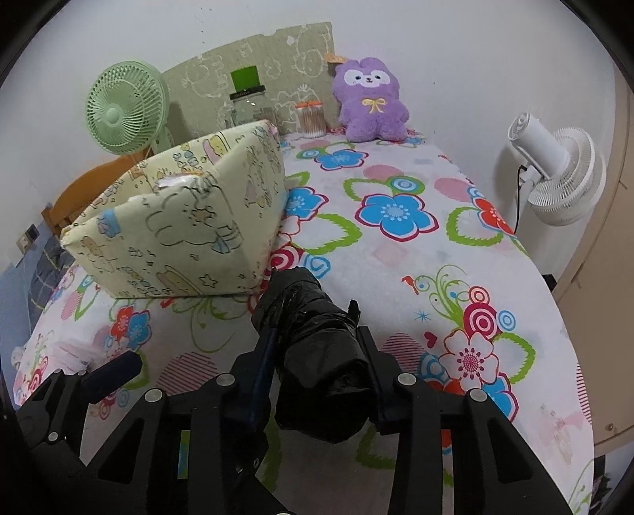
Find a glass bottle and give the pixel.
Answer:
(248,107)

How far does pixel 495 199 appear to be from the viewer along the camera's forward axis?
1.951 feet

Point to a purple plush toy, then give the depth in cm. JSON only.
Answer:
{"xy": [370, 100], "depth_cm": 35.9}

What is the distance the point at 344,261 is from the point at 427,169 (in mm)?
213

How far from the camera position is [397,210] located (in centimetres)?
23.1

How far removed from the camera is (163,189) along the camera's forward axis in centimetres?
11.5

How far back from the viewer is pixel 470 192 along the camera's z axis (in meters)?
0.241

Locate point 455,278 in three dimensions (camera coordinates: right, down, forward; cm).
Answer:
(10.5, 0.5, 16.1)

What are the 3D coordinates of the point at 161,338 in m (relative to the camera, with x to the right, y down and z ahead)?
(-0.124, 0.054, 0.163)

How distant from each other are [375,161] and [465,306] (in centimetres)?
26.1

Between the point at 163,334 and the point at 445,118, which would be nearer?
the point at 163,334

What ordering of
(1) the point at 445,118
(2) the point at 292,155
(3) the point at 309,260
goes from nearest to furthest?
(3) the point at 309,260 < (2) the point at 292,155 < (1) the point at 445,118

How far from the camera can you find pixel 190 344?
0.157 meters

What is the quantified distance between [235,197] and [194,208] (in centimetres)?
2.7

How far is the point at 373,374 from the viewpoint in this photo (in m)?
0.080

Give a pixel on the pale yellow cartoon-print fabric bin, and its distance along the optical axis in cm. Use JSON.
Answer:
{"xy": [178, 237], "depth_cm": 13.6}

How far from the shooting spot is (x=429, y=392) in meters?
0.067

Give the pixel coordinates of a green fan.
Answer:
[125,112]

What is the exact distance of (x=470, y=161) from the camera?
528 mm

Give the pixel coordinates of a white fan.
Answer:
[558, 174]

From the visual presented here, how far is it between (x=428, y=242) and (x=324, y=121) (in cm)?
41.0

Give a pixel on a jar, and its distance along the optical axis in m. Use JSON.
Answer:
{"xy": [310, 117], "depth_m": 0.434}

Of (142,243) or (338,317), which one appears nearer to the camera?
(338,317)
